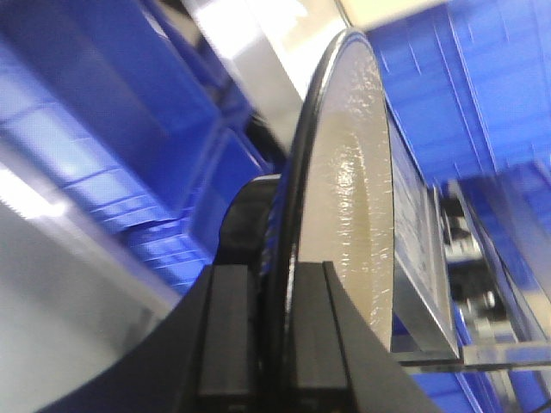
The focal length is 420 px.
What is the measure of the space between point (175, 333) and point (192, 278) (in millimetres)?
883

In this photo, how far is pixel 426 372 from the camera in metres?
0.89

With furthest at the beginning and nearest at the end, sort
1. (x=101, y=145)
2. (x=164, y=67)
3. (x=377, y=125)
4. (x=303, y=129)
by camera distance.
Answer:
(x=164, y=67)
(x=101, y=145)
(x=377, y=125)
(x=303, y=129)

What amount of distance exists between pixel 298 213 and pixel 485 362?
0.90 meters

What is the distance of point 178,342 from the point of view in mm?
79

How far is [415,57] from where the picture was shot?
2.735ft

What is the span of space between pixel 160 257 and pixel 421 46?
676mm

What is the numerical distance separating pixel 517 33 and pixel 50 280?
1162mm

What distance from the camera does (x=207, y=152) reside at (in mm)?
1005

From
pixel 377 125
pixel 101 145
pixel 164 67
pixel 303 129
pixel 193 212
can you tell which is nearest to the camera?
pixel 303 129

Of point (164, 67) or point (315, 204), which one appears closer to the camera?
point (315, 204)

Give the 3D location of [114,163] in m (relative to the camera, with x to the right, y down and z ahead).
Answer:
(-0.260, -0.043, 0.737)

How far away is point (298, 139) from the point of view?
11.4 centimetres

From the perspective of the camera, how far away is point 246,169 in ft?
3.57

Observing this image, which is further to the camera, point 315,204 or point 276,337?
point 315,204

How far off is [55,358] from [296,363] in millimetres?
1175

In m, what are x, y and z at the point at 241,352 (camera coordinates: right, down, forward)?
(-0.004, 0.030, 0.079)

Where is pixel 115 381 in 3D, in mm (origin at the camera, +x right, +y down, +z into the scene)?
(-23, 30, 67)

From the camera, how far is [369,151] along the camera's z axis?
9.19 inches

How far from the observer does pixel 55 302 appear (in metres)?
1.08

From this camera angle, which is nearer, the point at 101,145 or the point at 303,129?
the point at 303,129

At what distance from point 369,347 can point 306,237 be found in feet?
0.30

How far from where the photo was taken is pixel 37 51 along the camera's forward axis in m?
0.81
